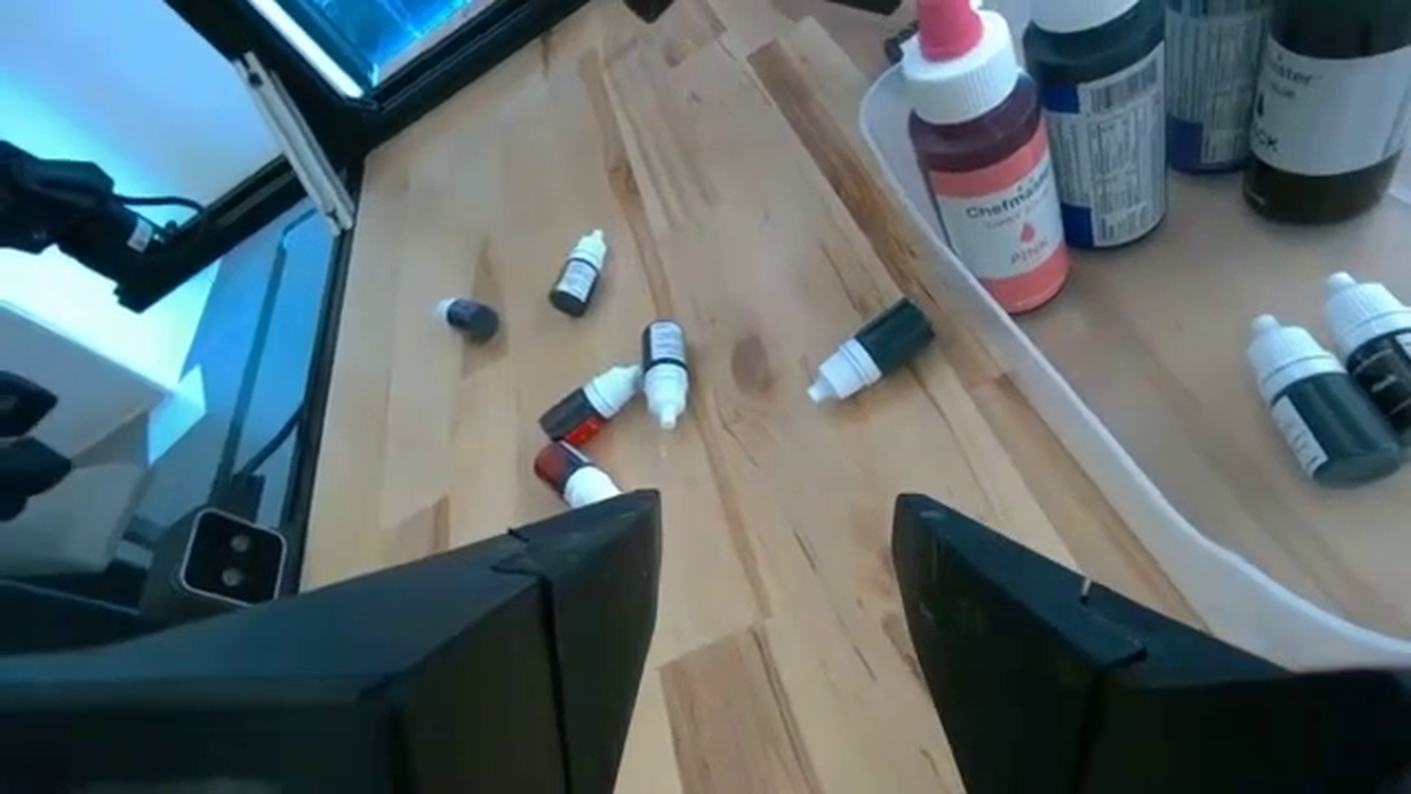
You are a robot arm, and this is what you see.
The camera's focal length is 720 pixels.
Q1. wondering how long the small dark food coloring bottle at [1334, 431] is
Reply in plain English.
A1. The maximum extent of the small dark food coloring bottle at [1334, 431] is roughly 5.2 centimetres.

